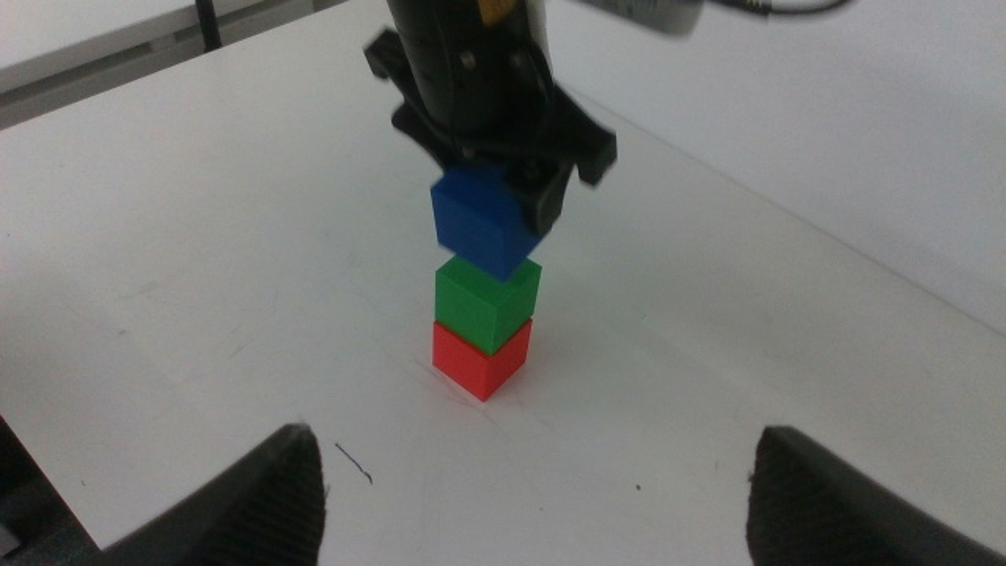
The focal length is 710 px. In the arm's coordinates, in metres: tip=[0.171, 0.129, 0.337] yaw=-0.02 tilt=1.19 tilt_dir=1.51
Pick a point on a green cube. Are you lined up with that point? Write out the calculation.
Green cube: at (483, 305)
Where the gripper would land, going straight down: below the image
Error right in the image: about 0.002 m
Error up in the image: about 0.256 m
Image right, in the arm's axes = (cos(yaw), sin(yaw)) = (cos(-0.02), sin(-0.02)) = (1.000, -0.020)
Image up, in the arm's axes = (-sin(yaw), cos(yaw)) = (0.020, 1.000)
Move = error right * image right + error up * image up = 0.002 * (1.000, -0.020) + 0.256 * (0.020, 1.000) = (0.007, 0.256) m
Goal = tip + move = (0.171, 0.129) + (0.007, 0.256) = (0.178, 0.385) m
Distance to move = sqrt(0.007^2 + 0.256^2) = 0.256 m
Lined up (within 0.02 m)? 0.256 >= 0.02, so no
